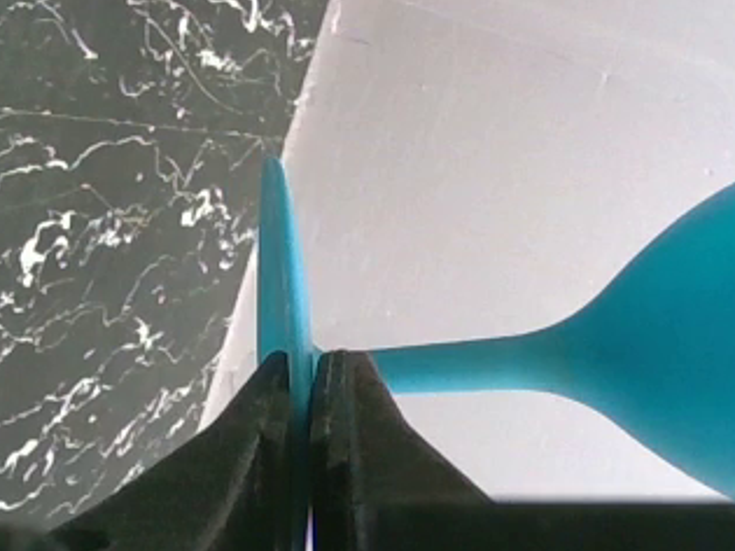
The camera is separated from the spot at (x=677, y=349) by 0.158 metres.
From the lens, the spot at (x=535, y=31) is about 0.754 metres away.
The camera's distance to the spot at (x=591, y=183) comes out to 0.766 metres.
The picture puts the spot at (x=586, y=57) at a depth of 0.752 metres.
In camera coordinates, the spot at (x=675, y=61) has a depth of 0.745 metres.
The spot at (x=271, y=87) appears at a camera distance of 0.667 metres.
